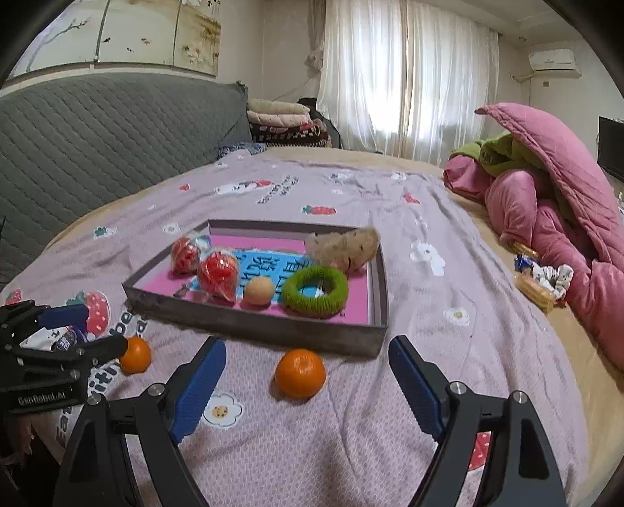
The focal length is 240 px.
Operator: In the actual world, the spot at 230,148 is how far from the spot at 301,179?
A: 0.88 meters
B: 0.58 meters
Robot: A
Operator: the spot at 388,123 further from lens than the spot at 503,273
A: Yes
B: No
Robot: A
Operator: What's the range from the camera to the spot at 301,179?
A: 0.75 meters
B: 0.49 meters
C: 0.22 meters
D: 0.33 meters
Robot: A
